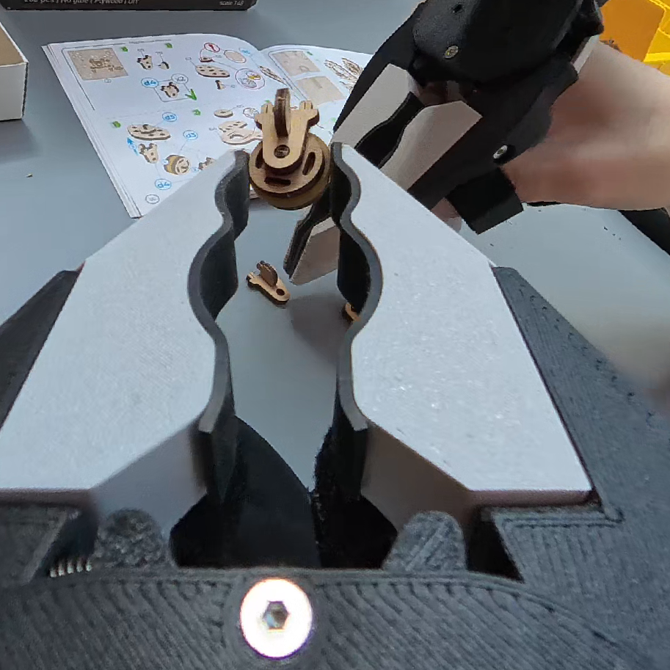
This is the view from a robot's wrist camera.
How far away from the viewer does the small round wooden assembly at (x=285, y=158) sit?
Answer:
5.4 in
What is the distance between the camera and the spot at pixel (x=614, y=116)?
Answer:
9.8 in
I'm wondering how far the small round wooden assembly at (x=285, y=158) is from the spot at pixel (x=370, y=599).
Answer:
4.0 in
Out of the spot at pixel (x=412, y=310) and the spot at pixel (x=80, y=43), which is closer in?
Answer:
the spot at pixel (x=412, y=310)
